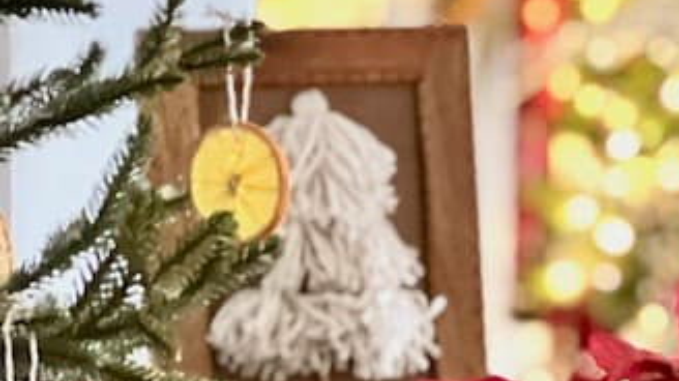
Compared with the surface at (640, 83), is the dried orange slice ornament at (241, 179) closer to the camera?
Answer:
Yes
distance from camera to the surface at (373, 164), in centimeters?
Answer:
179.9
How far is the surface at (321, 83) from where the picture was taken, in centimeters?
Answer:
181.5
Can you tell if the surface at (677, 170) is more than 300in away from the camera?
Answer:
No
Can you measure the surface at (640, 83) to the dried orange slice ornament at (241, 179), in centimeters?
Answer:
262.3
